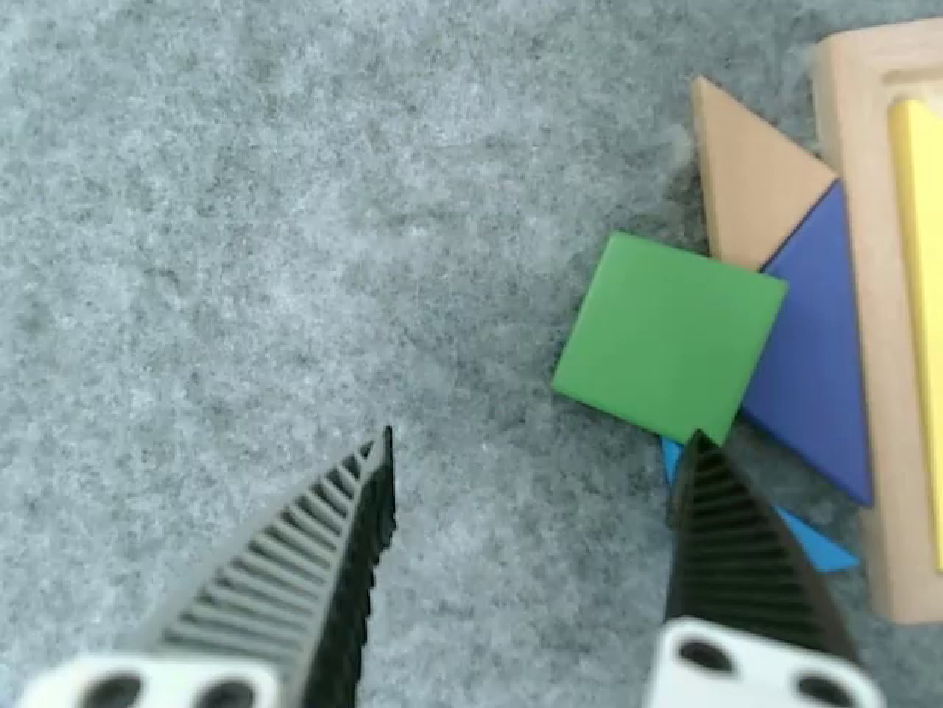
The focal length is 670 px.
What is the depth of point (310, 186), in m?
0.147
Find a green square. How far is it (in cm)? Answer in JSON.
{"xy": [663, 350], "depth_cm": 13.0}
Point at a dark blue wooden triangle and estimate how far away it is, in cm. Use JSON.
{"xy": [803, 397], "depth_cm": 13.4}
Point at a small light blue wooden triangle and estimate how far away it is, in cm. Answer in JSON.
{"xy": [830, 559], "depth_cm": 13.6}
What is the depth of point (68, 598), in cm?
15.7
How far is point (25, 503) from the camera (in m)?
0.156
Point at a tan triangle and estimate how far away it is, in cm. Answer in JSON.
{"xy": [761, 180], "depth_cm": 13.5}
